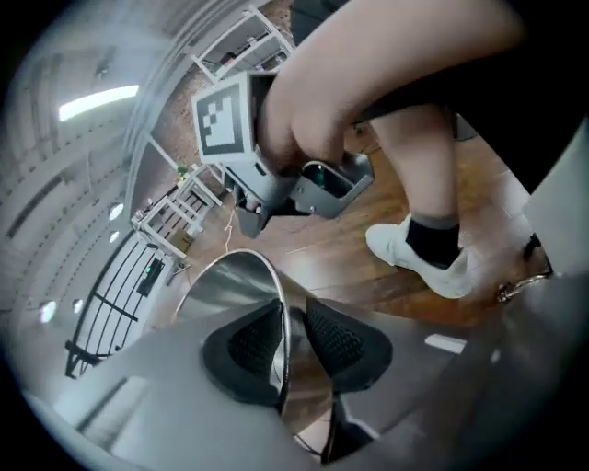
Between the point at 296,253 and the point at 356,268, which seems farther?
the point at 296,253

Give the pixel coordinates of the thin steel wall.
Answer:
[231, 277]

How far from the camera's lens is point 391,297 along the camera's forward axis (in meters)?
0.254

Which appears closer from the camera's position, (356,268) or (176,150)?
(356,268)

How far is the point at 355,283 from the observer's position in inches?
12.83

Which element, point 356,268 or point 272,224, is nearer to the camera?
point 356,268

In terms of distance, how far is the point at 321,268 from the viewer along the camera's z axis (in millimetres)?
418

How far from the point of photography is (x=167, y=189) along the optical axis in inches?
115.44

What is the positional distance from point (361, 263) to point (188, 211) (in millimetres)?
3423

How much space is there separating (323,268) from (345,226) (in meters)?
0.169

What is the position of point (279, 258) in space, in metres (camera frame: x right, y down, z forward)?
(-0.056, 0.106, 0.559)

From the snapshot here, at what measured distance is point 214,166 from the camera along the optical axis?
2604 millimetres

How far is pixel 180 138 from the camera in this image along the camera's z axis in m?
2.049

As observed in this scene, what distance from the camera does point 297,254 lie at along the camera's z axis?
1.684 ft

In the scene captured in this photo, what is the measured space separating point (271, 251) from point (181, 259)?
1.858 meters

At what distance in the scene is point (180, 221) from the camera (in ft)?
8.052

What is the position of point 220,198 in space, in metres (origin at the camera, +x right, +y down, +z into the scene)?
(-1.674, -0.786, 2.948)

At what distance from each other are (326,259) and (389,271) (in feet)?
0.619
